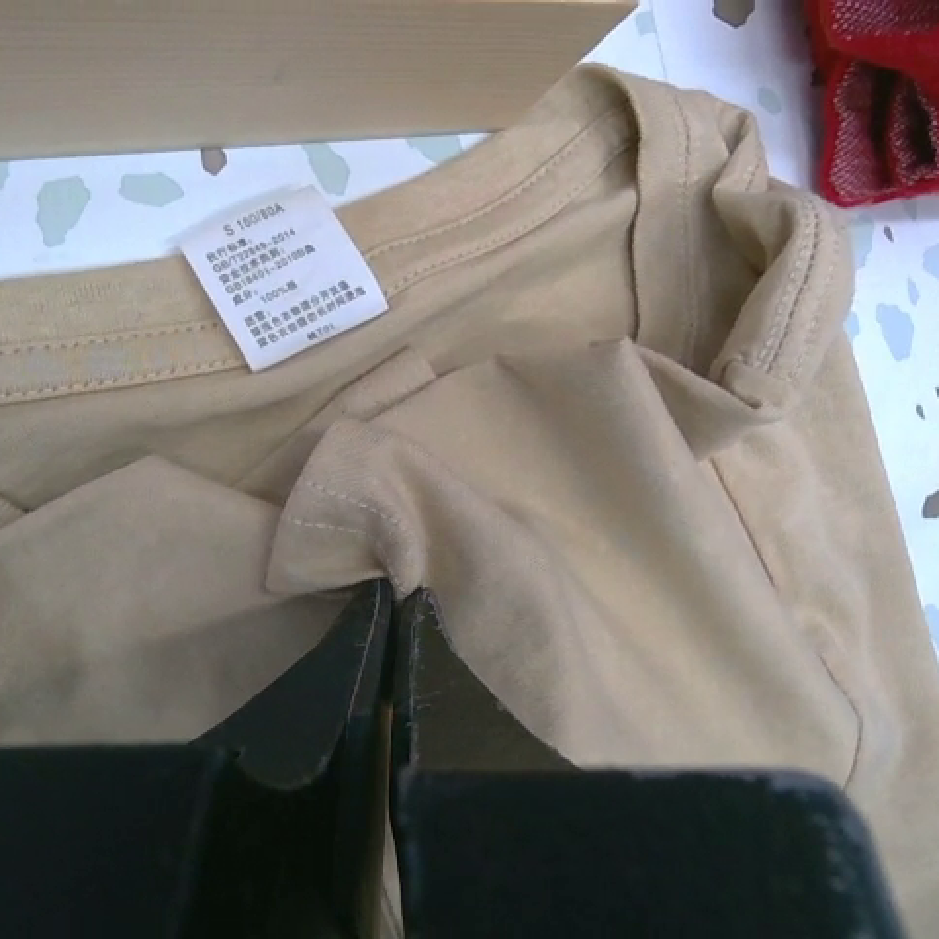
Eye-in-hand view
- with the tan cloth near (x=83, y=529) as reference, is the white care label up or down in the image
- up
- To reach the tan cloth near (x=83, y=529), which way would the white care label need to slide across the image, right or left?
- left
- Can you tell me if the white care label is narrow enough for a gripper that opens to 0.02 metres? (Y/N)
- N
